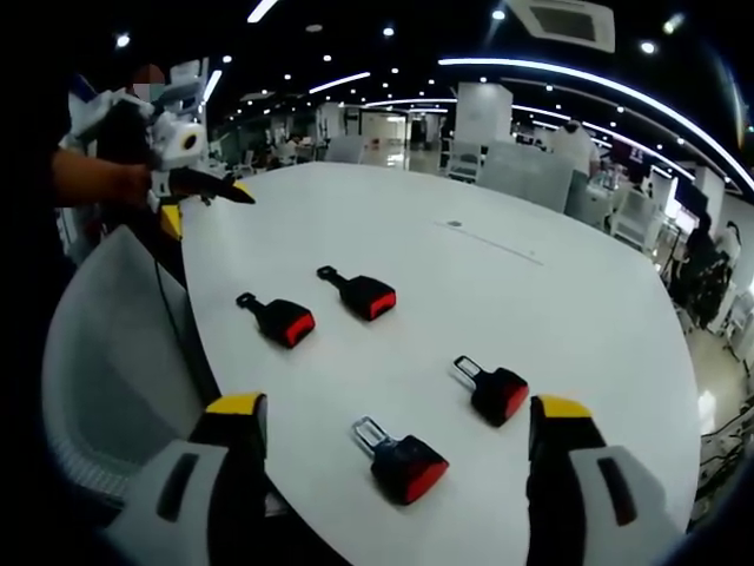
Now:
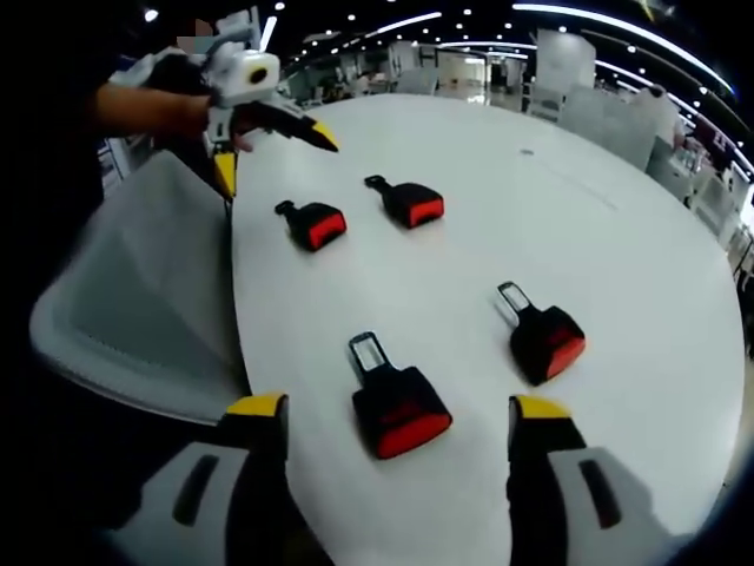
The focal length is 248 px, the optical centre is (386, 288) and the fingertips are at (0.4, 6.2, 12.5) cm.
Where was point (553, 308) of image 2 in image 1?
[499, 369]
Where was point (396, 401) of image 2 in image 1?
[406, 461]
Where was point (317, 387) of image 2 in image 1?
[333, 469]
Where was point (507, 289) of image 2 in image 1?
[461, 362]
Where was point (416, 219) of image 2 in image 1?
[375, 312]
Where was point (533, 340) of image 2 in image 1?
[489, 395]
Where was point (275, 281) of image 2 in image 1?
[260, 378]
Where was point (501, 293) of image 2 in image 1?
[457, 366]
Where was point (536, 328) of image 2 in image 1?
[490, 386]
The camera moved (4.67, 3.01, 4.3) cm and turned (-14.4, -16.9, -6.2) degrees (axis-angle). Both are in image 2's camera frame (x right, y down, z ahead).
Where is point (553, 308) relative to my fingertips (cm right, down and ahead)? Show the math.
Match in image 1: (499, 369)
Lens distortion: too large to triangulate
Depth ~ 15.8 cm
Right of the camera ~ 12.8 cm
Down from the camera ~ 1.6 cm
From the fingertips = (right, down, depth) - fingertips = (12.8, 1.6, 15.8) - (0.4, 6.2, 12.5) = (12.4, -4.6, 3.3) cm
Between the fingers? no
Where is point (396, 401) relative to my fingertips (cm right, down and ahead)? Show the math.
Match in image 1: (406, 461)
Lens distortion: significant, but it mostly cancels in the depth
Corrected for the turn = (406, 461) rotated by (14.4, 16.9, 6.2) degrees = (461, 392)
Parallax in x = 461 - 396 = 65 px
Pixels from centre = 461 - 386 = 75 px
Depth = (focal length * move right - pixels from centre * move ahead) / parallax = (248 * 4.67 - 75 * 4.3) / 65 = (1158.16 - 322.5) / 65 = 835.66 / 65 = 12.9 cm
Right of the camera ~ 0.6 cm
Down from the camera ~ 6.4 cm
From the fingertips = (right, down, depth) - fingertips = (0.6, 6.4, 12.9) - (0.4, 6.2, 12.5) = (0.2, 0.2, 0.4) cm
Between the fingers? yes
